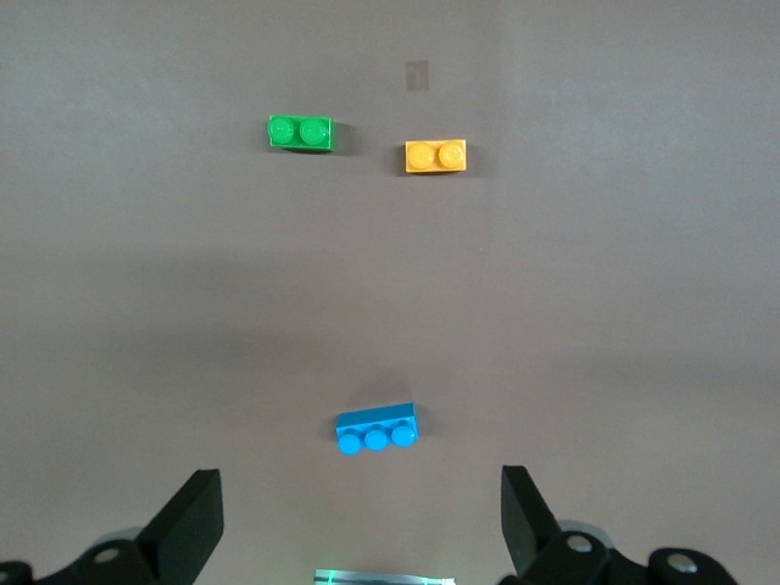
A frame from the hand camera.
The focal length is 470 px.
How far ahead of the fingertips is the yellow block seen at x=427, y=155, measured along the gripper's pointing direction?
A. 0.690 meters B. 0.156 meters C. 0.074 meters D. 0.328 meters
D. 0.328 meters
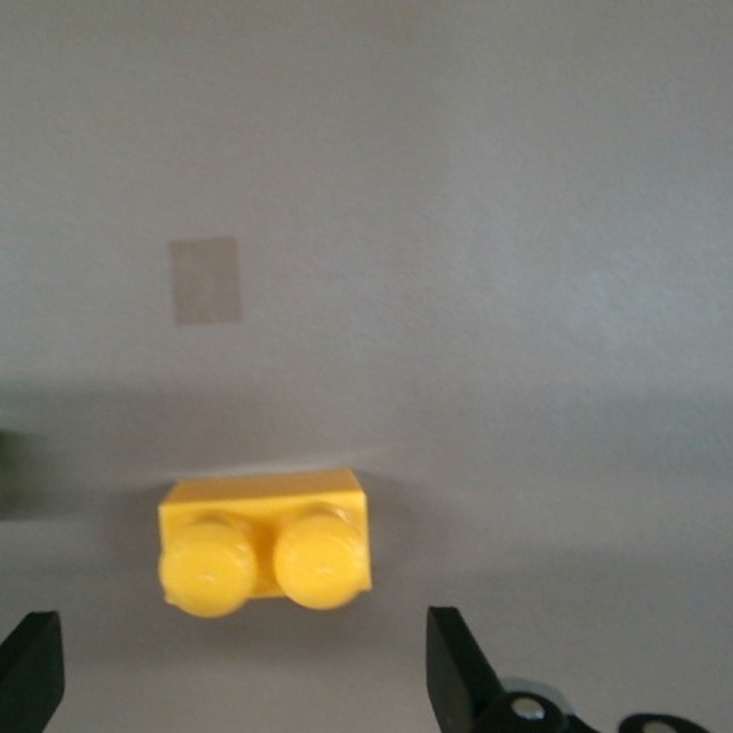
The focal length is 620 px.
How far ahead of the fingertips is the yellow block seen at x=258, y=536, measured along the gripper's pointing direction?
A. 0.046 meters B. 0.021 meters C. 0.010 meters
B. 0.021 meters
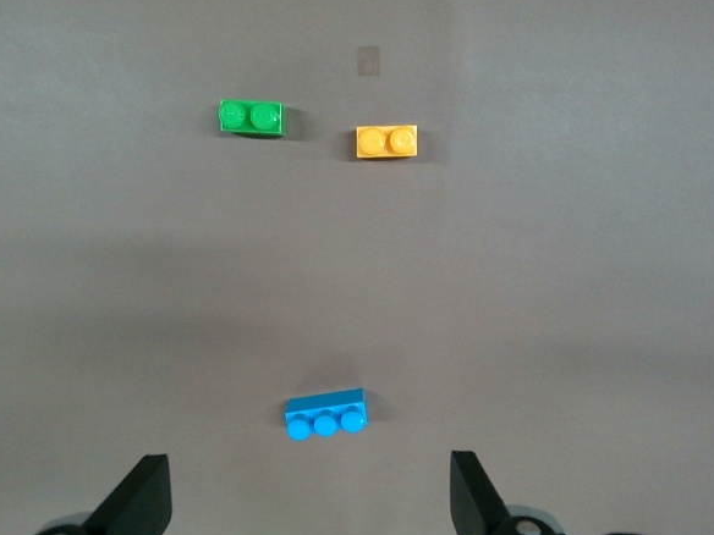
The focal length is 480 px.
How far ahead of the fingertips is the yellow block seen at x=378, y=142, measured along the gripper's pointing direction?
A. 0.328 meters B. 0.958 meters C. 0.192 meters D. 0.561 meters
A. 0.328 meters
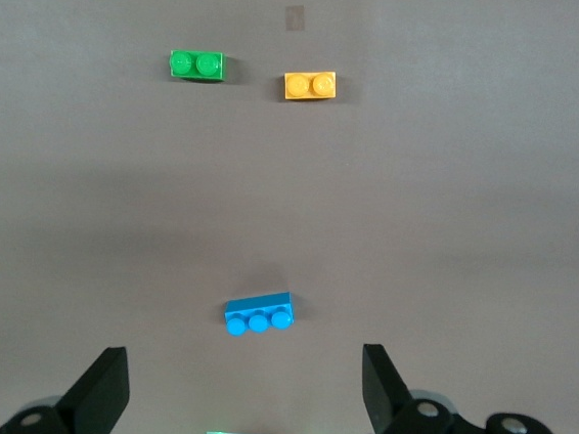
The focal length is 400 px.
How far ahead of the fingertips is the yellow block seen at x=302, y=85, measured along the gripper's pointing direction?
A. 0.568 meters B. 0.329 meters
B. 0.329 meters
